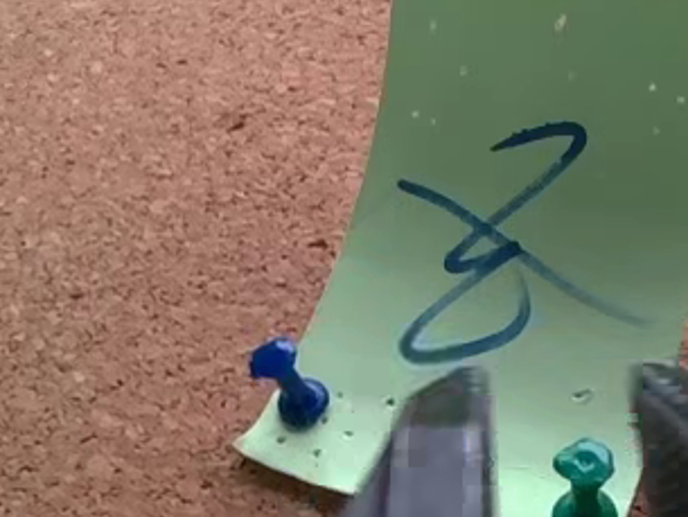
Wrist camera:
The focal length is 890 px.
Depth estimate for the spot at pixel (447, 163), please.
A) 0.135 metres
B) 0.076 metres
A
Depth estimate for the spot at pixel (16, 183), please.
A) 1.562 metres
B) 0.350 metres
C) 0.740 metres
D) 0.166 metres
D
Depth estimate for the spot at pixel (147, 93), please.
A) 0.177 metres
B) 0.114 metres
A
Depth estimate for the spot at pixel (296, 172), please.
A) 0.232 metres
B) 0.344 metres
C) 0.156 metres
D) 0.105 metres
C
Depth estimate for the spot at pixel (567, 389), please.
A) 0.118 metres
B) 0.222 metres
A
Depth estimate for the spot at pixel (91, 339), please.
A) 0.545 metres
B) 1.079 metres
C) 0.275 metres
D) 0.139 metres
D
